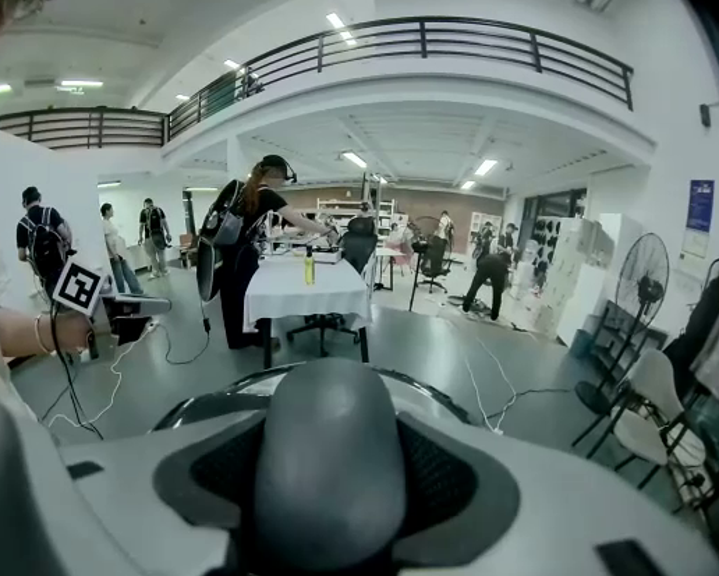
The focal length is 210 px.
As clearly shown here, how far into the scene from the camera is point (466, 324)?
8.154 ft

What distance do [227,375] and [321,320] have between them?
3.013 feet

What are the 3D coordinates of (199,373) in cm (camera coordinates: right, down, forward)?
(-122.3, 63.7, 126.6)

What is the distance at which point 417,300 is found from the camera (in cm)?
357.5

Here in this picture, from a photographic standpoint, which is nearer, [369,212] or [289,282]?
[289,282]

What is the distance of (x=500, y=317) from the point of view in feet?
10.417

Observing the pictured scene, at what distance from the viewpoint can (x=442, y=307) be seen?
338.1cm

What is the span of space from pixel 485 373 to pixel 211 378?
2.209m

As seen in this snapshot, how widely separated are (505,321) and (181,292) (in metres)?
5.307

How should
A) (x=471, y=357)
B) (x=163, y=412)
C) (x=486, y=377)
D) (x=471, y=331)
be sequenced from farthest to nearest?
(x=471, y=331)
(x=471, y=357)
(x=486, y=377)
(x=163, y=412)

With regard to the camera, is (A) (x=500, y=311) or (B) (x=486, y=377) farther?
(A) (x=500, y=311)

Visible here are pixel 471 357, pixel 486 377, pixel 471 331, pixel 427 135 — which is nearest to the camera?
pixel 486 377

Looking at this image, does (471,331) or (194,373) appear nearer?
(194,373)

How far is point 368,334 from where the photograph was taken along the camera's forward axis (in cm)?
206.3

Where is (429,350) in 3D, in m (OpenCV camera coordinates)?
(0.660, 0.569, 1.866)

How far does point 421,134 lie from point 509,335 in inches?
130.93

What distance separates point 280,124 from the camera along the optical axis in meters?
2.433

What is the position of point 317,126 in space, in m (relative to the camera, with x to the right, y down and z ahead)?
(-0.630, -2.694, 3.037)

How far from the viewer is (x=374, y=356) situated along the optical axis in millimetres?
1720

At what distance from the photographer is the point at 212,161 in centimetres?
425.2

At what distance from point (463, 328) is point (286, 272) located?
6.842 feet

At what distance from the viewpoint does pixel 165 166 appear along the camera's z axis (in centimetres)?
314.5

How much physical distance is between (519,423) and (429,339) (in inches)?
43.90
